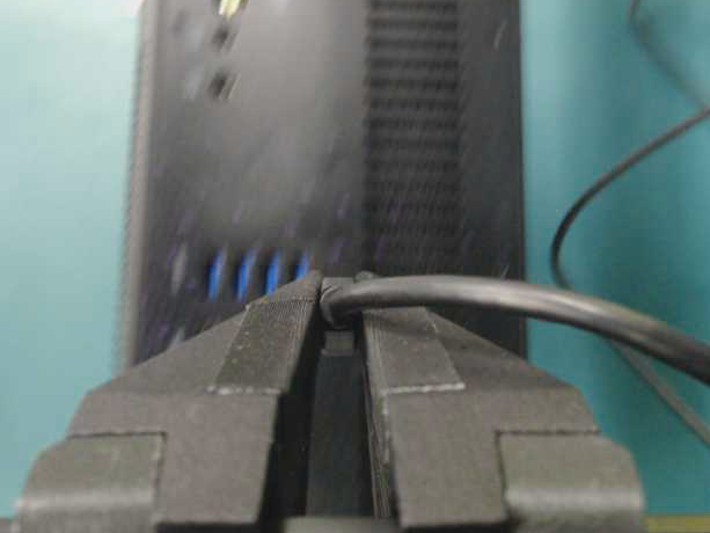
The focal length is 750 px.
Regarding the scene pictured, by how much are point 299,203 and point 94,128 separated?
0.746 feet

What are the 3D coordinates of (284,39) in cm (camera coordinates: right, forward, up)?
(-2.0, 21.4, 6.4)

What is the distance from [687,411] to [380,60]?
10.71 inches

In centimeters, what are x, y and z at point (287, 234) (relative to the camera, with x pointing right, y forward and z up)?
(-1.8, 20.4, 0.9)

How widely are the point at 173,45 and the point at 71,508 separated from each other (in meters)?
0.165

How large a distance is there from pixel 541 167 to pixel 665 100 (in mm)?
83

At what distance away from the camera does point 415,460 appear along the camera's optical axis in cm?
7.6

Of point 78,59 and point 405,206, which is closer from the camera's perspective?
point 405,206

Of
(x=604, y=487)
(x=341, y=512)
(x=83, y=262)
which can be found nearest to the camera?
(x=604, y=487)

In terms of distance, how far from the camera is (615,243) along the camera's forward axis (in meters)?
0.403

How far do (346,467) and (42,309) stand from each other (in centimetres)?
23.3

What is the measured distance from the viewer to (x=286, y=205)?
20.6 cm

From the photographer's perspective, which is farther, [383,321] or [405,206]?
[405,206]

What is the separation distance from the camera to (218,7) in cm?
21.4

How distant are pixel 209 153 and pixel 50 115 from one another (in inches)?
8.87

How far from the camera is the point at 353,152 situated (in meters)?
0.211

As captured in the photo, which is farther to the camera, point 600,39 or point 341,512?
point 600,39

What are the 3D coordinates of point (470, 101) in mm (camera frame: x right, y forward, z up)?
(33, 218, 48)

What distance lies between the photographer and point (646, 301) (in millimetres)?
399

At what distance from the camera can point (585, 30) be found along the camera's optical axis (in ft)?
1.382

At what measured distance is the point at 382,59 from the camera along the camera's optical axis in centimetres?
21.7

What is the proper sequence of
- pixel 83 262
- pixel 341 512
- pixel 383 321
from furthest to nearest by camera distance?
1. pixel 83 262
2. pixel 341 512
3. pixel 383 321

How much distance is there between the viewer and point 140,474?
7.3 centimetres
